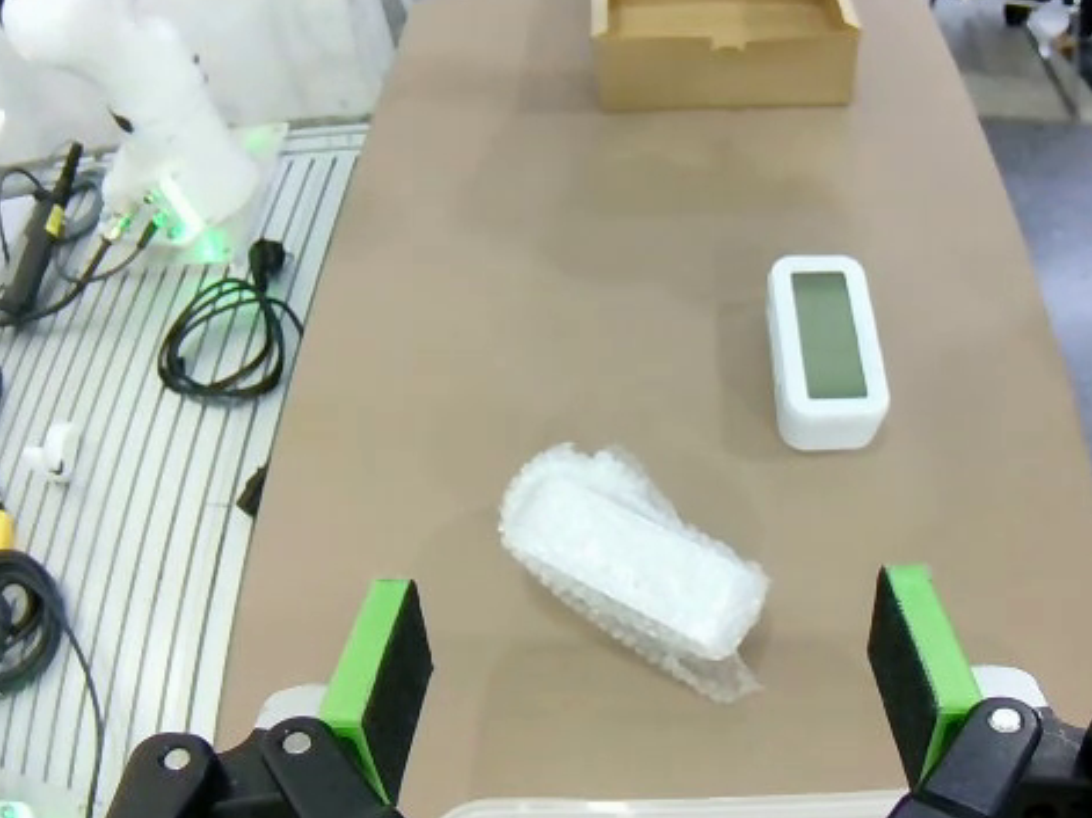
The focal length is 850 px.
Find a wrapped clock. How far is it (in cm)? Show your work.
Pixel: (631, 571)
Edges: (520, 472), (740, 642)
Size in the image = √((740 - 520)² + (642 - 472)²) = 278 px
Actual size ≈ 15.6 cm
Distance from the camera = focal length · actual size / size in the image = 850 · 15.6 / 278 = 47.7 cm
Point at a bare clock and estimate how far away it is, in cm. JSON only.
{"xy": [826, 353], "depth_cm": 55.8}
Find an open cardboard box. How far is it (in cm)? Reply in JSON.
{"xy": [724, 12], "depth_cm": 87.0}
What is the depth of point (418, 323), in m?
0.648
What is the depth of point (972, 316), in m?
0.627
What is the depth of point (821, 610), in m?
0.503
